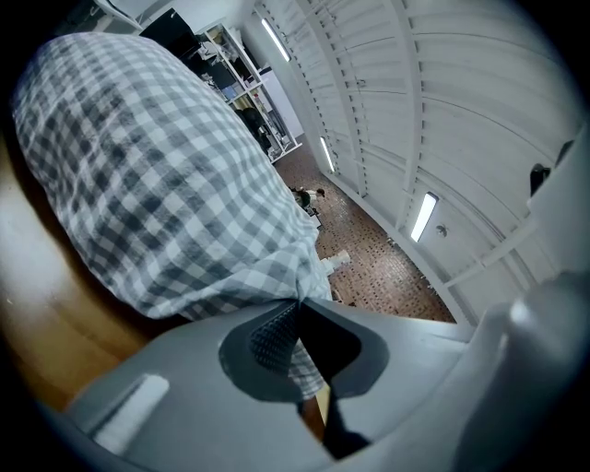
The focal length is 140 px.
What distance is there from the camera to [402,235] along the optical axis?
2807mm

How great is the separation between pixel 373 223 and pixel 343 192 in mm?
1444

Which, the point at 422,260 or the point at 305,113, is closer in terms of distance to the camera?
the point at 422,260

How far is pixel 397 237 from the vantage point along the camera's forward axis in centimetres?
282.5

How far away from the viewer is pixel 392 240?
284.5cm

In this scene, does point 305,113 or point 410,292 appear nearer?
point 410,292

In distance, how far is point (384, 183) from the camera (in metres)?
2.90

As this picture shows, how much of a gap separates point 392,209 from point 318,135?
9.974 ft

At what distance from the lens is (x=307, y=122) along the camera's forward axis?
3.55m

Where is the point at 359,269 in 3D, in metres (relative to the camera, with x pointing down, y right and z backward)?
(0.856, 1.232, -2.726)

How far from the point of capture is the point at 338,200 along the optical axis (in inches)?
157.71

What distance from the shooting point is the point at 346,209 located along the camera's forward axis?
12.248 ft

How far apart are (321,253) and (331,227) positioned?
0.76m

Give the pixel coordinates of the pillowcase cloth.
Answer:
(304,364)

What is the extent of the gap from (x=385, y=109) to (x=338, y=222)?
2728 mm

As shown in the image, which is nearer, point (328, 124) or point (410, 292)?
point (410, 292)

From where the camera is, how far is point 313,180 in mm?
4901

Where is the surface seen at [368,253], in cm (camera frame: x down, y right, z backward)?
(53.6, 149.6, -286.3)
